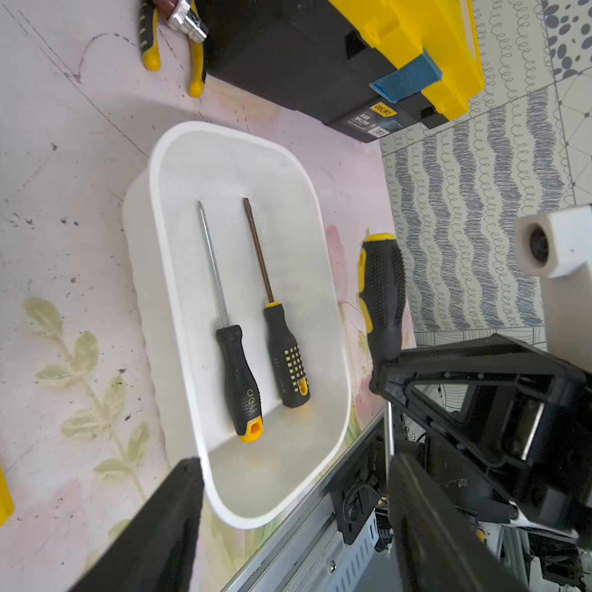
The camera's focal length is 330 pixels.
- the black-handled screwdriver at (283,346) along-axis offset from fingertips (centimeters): 19.1
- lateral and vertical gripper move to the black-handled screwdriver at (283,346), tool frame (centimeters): left: 1.1, down: 9.7
